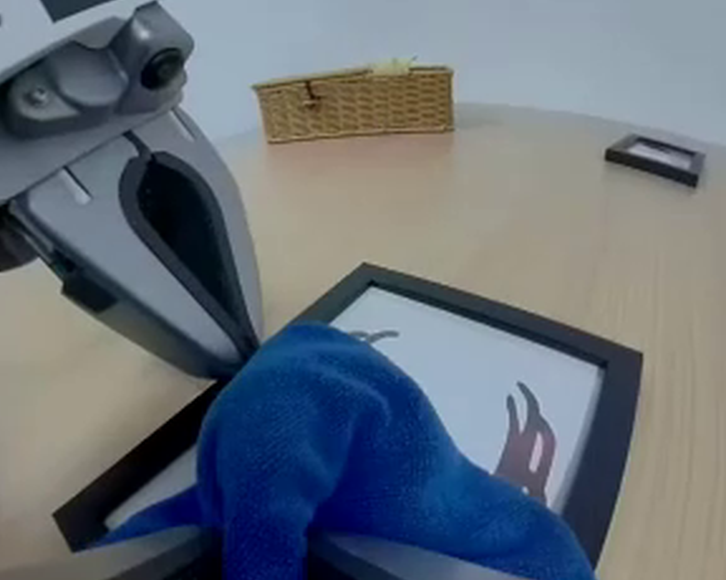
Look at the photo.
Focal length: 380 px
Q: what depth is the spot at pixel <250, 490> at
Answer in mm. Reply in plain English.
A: The z-distance from the camera to the spot at pixel <250, 490> is 86 mm.
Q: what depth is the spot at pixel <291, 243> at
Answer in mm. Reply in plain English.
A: The z-distance from the camera to the spot at pixel <291, 243> is 293 mm.
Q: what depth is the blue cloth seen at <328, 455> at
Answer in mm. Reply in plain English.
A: The z-distance from the camera to the blue cloth seen at <328, 455> is 99 mm.
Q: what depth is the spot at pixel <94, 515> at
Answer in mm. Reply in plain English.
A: The z-distance from the camera to the spot at pixel <94, 515> is 102 mm.
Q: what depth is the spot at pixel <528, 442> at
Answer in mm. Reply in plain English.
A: The z-distance from the camera to the spot at pixel <528, 442> is 131 mm.
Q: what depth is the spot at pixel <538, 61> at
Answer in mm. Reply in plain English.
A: The z-distance from the camera to the spot at pixel <538, 61> is 725 mm.
